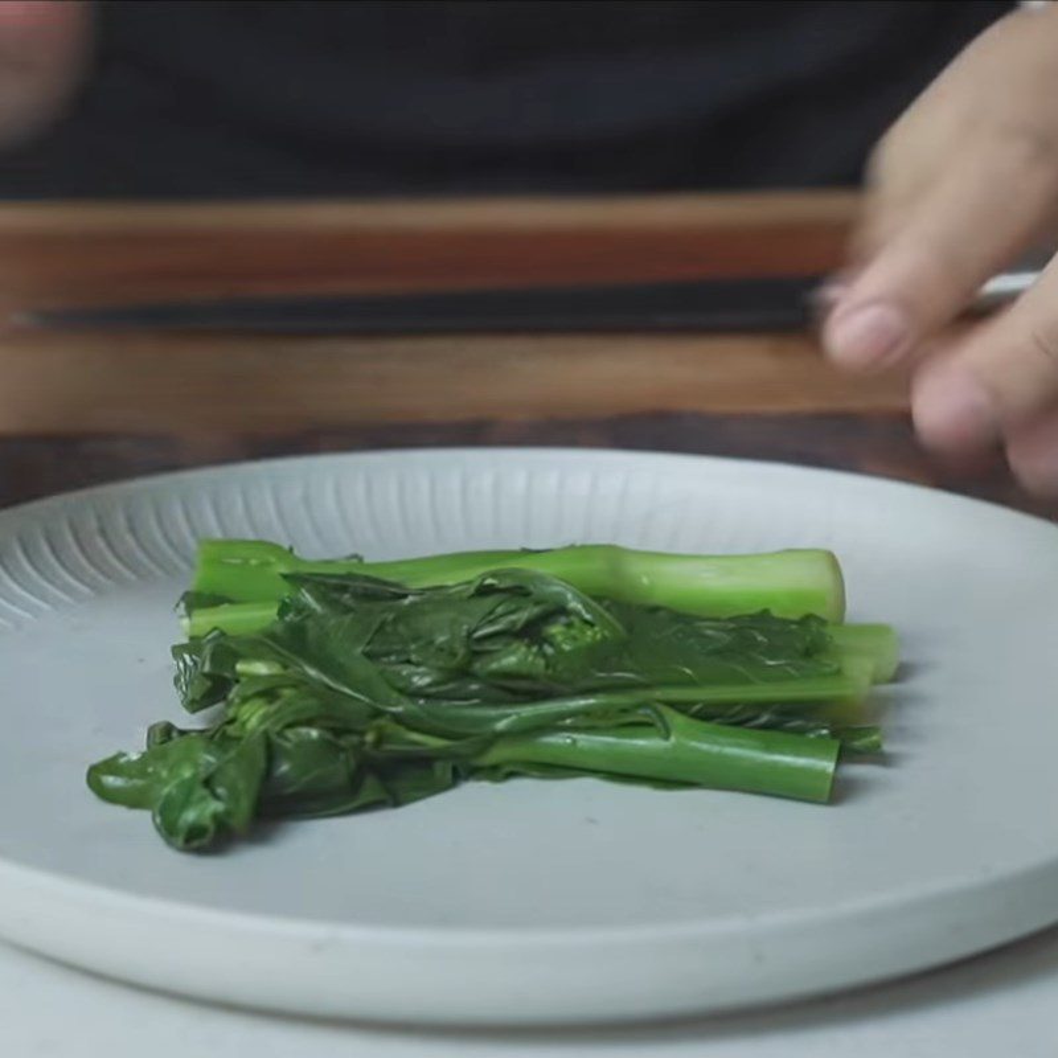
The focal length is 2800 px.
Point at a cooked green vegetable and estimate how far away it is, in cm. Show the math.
Position in the image: (497, 680)
Endpoints: (94, 766), (894, 653)
Span in the image = √((894 - 94)² + (766 - 653)²) = 808 px
Physical span ≈ 13.8 cm
Depth = focal length × physical span / span in the image = 2800 × 13.8 / 808 = 47.8 cm
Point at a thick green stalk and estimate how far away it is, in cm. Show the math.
Position in the image: (574, 566)
Endpoints: (199, 566), (844, 587)
Span in the image = √((844 - 199)² + (587 - 566)²) = 645 px
Physical span ≈ 12.1 cm
Depth = focal length × physical span / span in the image = 2800 × 12.1 / 645 = 52.5 cm
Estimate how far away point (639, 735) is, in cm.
46.3
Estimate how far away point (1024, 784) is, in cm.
45.2
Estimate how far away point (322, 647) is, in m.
0.489
